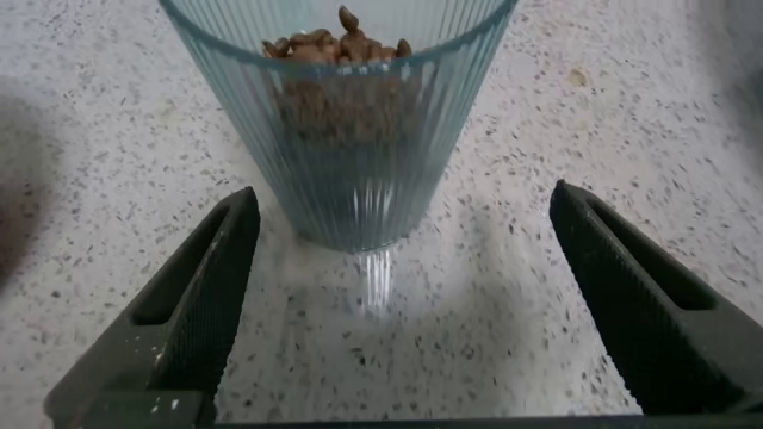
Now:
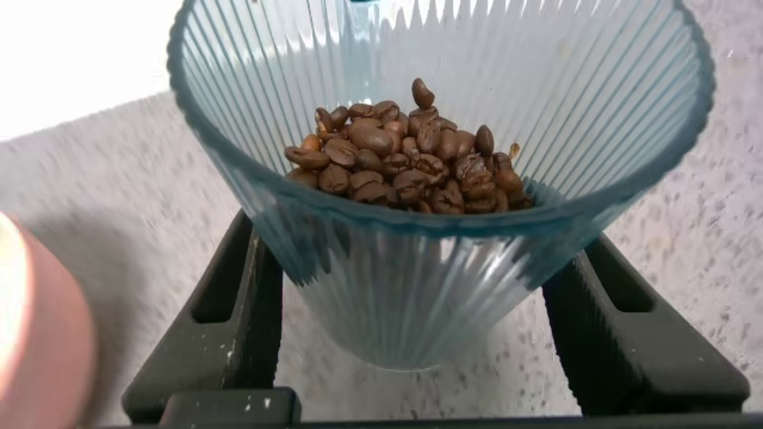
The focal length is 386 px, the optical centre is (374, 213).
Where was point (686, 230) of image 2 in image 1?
[608, 115]
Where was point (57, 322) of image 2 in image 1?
out of view
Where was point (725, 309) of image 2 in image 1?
[635, 176]
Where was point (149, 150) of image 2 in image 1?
[63, 22]
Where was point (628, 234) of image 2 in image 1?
[560, 116]
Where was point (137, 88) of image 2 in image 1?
out of view
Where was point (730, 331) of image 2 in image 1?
[637, 193]
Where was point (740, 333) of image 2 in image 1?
[645, 194]
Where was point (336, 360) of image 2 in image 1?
[279, 221]
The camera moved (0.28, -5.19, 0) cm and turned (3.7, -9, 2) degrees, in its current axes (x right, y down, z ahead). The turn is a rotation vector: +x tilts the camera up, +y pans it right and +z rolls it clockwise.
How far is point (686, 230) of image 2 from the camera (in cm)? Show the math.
Same point in image 1: (608, 115)
Lens distortion: small
Corrected for the turn = (608, 115) rotated by (-3.7, 9, -2) degrees = (692, 121)
Disparity in y = 121 - 230 = -109 px
Pixels from centre = 121 - 213 = -92 px
Depth = (focal length · move down - pixels from centre · move ahead) / disparity = (386 · (-5.19) - (-92) · 0) / (-109) = (-2003.34 - 0) / (-109) = -2003.34 / (-109) = 18.4 cm
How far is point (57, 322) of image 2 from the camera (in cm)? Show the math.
Same point in image 1: out of view, so can't triangulate
Depth ≈ 14.5 cm
